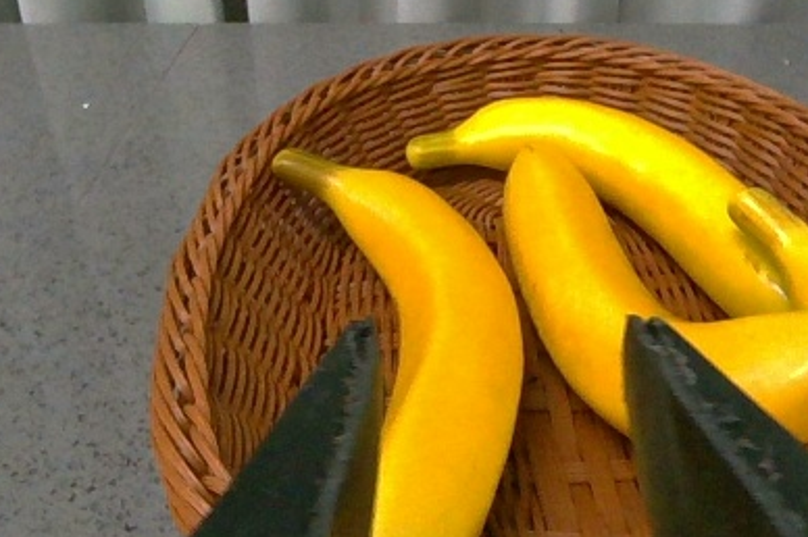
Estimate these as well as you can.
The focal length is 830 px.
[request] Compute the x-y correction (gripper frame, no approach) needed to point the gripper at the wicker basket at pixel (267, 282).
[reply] 5.9 cm to the left / 12.5 cm down
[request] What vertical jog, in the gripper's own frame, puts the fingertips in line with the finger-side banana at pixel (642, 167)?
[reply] 11.4 cm down
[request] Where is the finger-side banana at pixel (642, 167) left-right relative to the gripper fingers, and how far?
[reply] 9.3 cm to the right
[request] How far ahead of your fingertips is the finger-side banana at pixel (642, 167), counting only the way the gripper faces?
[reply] 22.9 cm
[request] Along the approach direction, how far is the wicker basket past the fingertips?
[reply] 16.4 cm
